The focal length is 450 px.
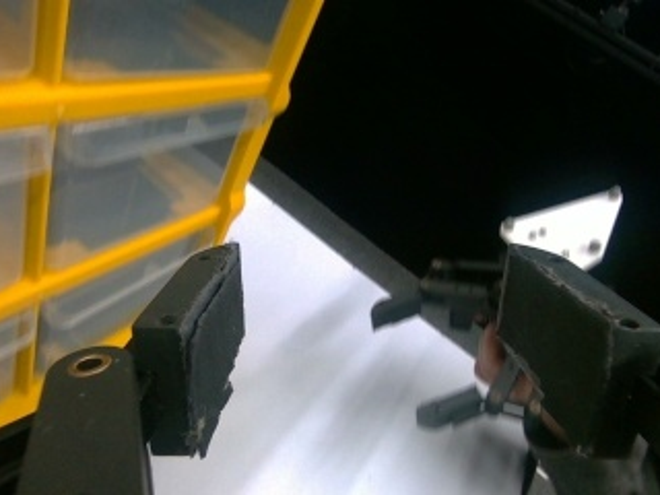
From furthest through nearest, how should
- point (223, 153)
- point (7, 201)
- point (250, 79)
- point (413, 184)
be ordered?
point (413, 184) → point (223, 153) → point (250, 79) → point (7, 201)

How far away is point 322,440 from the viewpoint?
0.343m

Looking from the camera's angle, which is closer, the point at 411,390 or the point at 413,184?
the point at 411,390

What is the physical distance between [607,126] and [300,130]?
91.7cm

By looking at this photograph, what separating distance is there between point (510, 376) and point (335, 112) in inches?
49.68

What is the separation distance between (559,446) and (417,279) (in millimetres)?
1280

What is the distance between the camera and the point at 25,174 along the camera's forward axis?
149 mm

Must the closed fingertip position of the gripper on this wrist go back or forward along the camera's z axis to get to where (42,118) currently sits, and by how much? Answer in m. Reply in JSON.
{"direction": "forward", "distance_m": 0.032}

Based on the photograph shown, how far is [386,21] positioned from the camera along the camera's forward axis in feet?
3.945

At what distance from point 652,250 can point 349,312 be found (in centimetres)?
98.0

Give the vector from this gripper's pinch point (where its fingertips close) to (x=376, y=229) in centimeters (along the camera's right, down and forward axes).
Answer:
(15.2, -6.8, 145.8)

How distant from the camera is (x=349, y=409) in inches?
14.77

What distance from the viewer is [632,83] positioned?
3.025 feet

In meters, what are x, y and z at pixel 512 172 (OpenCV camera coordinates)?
(0.489, -0.202, 1.191)

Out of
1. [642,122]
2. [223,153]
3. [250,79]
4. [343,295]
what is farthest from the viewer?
[642,122]

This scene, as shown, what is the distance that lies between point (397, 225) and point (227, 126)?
131.7 cm

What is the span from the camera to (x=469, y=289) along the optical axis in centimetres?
32.2

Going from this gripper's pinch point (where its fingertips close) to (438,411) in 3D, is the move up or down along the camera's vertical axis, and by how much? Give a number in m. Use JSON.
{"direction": "down", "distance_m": 0.089}

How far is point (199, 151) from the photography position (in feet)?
0.804

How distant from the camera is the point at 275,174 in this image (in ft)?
5.523

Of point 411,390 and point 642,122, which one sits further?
point 642,122

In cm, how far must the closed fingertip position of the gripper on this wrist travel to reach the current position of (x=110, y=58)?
12.3

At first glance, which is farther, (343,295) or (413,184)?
(413,184)

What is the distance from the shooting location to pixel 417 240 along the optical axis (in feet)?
4.903

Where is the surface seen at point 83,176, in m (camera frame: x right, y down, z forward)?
(-0.103, -0.030, 0.187)

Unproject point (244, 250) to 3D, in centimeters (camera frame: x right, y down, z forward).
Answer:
(-8.8, 0.3, 46.1)

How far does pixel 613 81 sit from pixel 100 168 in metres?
1.080
